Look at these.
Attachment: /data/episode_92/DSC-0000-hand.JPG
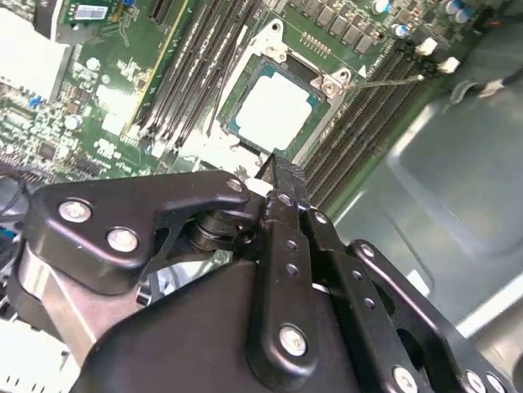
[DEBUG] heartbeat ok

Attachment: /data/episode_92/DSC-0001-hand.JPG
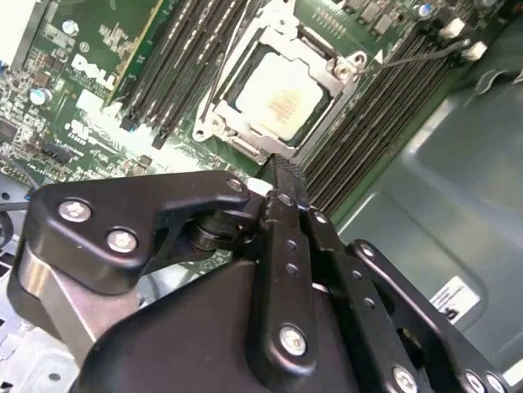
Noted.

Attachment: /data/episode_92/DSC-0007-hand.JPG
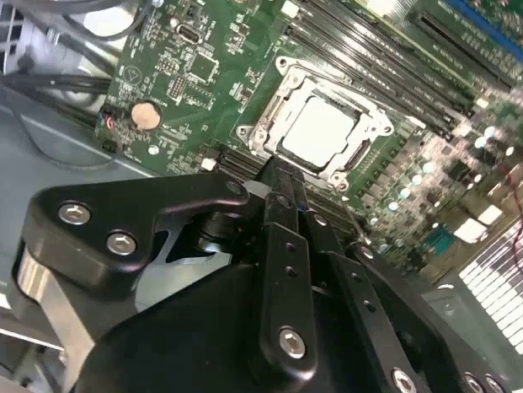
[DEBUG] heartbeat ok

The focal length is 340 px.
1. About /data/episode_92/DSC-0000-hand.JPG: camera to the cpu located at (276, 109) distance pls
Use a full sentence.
The camera sees the cpu located at (276, 109) at a depth of 9.2 inches.
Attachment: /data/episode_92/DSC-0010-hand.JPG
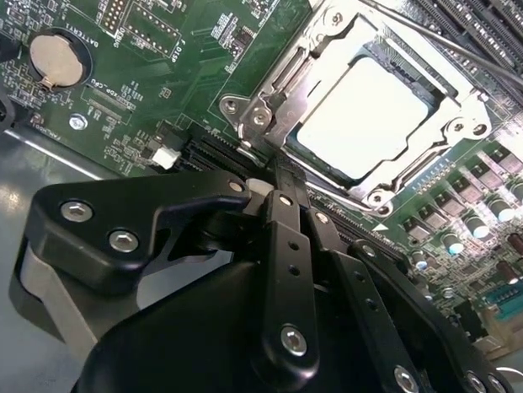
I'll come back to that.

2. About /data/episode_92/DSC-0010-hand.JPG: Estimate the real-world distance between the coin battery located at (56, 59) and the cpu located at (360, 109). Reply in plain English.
Straight-line distance, the coin battery located at (56, 59) to the cpu located at (360, 109): 4.8 inches.
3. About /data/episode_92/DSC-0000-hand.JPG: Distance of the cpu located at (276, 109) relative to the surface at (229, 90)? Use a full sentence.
The distance from the surface at (229, 90) to the cpu located at (276, 109) is 1.4 inches.
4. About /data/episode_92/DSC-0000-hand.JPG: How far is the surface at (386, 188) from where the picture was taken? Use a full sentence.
The range from the camera to the surface at (386, 188) is 9.5 inches.
